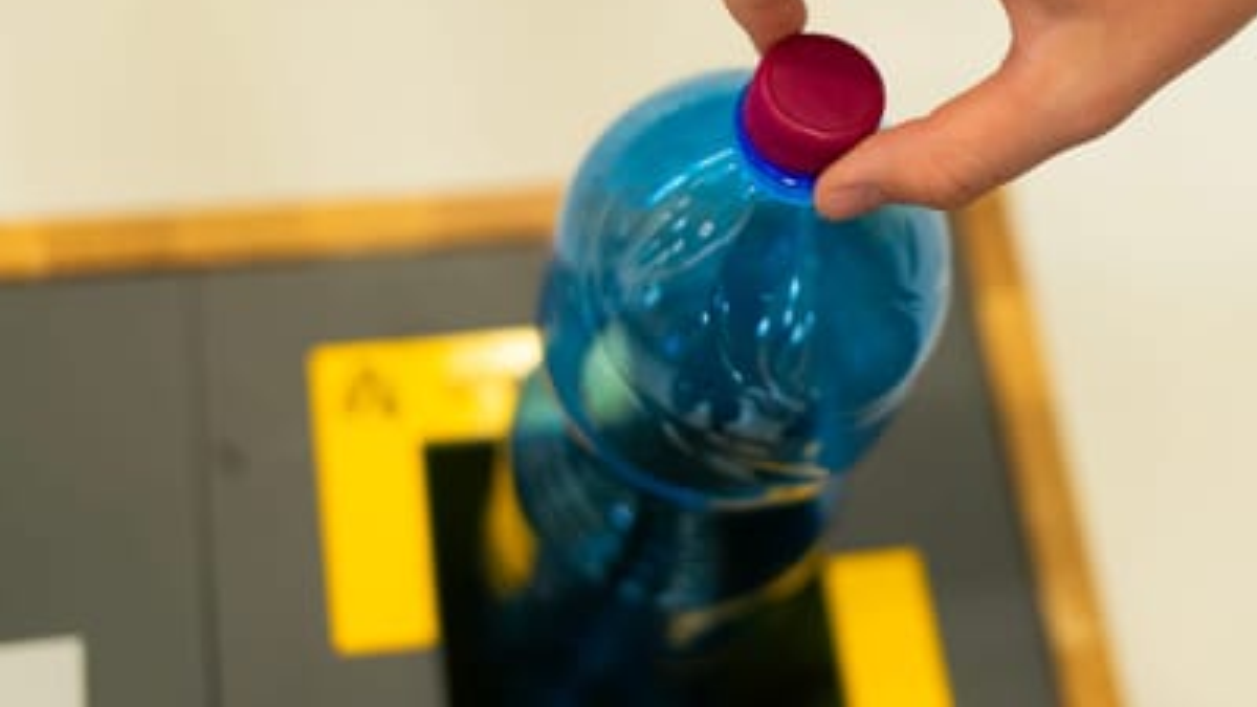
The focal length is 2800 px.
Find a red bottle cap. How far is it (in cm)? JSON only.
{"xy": [812, 102], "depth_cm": 56.6}
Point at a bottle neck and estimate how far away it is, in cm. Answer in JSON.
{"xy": [768, 168], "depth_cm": 57.5}
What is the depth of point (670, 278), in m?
0.635
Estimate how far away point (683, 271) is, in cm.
63.3
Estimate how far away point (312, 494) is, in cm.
70.5
